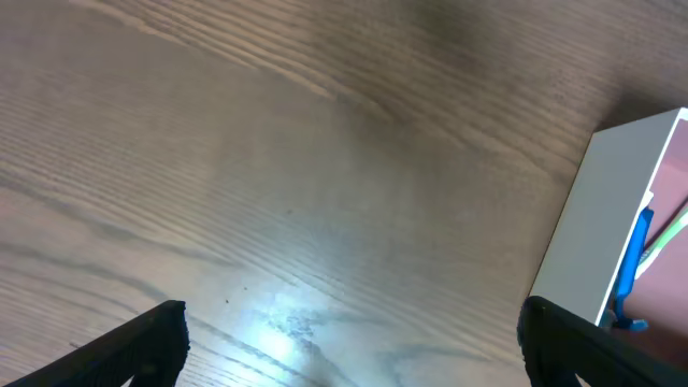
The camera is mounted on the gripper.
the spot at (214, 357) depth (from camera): 33.0 cm.
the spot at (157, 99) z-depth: 33.4 cm.
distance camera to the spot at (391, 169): 33.4 cm.
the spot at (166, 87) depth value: 33.5 cm.
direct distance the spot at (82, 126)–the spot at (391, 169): 30.2 cm.
